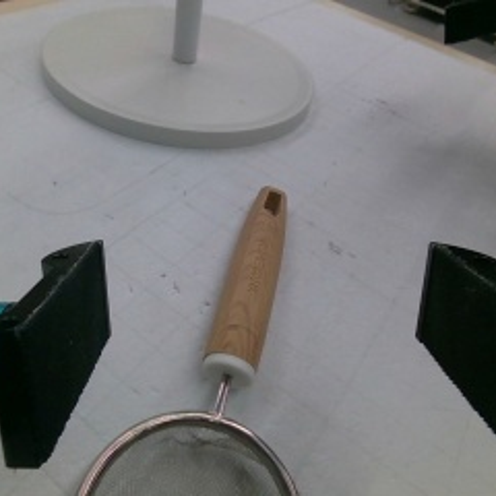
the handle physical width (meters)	0.02
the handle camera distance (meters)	0.20
